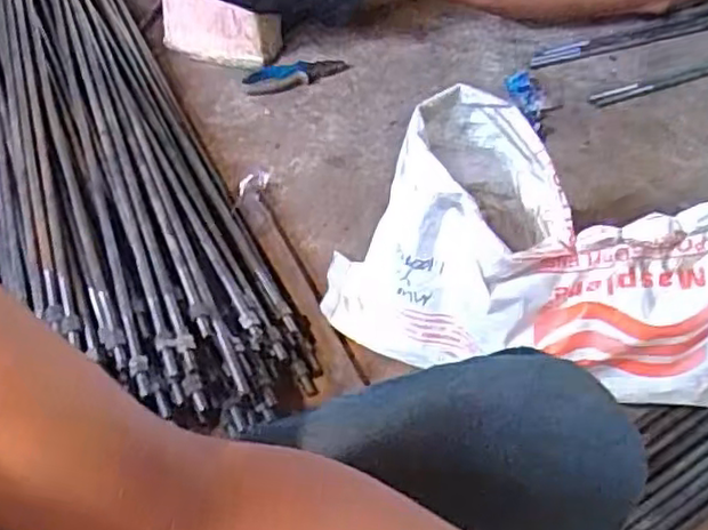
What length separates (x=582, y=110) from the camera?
1.203 metres

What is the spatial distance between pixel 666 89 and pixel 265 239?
726mm

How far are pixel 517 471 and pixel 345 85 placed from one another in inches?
38.45

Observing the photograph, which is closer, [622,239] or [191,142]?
[622,239]

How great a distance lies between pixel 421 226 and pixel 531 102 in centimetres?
54.9

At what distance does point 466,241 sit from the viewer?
0.754 m

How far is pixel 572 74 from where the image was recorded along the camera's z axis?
128.5cm

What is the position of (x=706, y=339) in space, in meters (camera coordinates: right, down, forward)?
(0.365, 0.078, 0.770)

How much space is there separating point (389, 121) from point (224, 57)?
0.324m

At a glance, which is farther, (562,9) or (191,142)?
(562,9)

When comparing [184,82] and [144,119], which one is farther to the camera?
[184,82]

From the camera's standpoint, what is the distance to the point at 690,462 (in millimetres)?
803

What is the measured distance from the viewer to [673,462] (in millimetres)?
798

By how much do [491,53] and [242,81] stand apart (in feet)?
1.457

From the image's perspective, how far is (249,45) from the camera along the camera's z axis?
1259 mm

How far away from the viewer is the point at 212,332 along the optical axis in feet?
2.570

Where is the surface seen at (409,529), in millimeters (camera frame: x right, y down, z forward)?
(21, 102, 285)

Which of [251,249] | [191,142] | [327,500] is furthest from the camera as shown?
[191,142]

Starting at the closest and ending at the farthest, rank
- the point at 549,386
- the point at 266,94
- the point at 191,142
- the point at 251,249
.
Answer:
the point at 549,386 < the point at 251,249 < the point at 191,142 < the point at 266,94

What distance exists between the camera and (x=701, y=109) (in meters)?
1.205

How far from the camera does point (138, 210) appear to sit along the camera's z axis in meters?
0.927

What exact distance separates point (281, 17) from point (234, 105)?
166mm

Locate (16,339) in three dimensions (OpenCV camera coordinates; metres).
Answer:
(-0.116, 0.026, 0.253)
